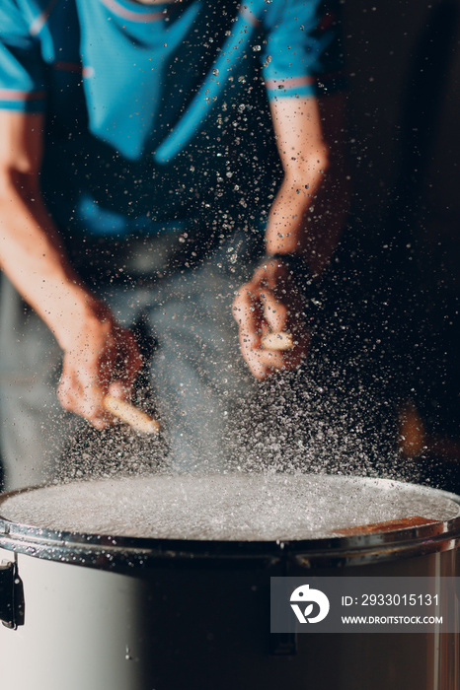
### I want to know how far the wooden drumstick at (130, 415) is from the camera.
Around 981 millimeters

